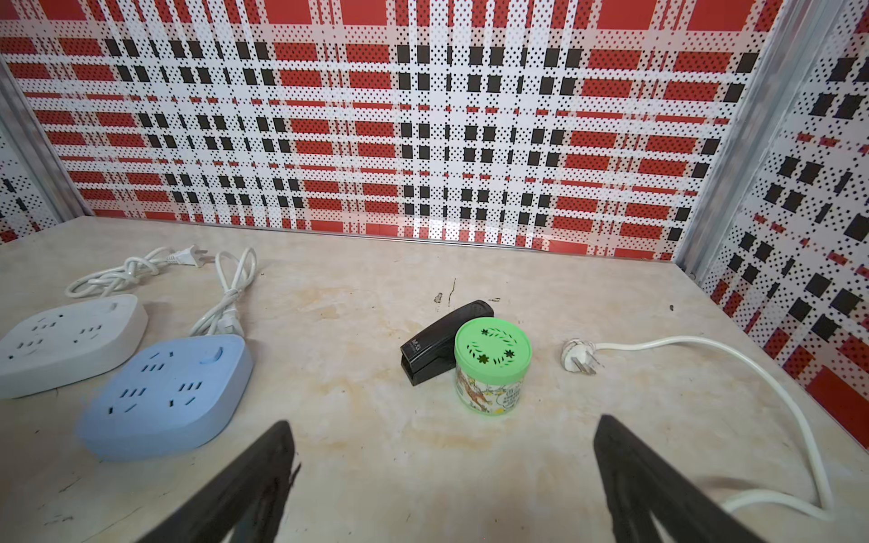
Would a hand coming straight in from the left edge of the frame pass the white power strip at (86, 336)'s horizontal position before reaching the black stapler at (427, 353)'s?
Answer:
Yes.
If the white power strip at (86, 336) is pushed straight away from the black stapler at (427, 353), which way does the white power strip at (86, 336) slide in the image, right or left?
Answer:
Left.
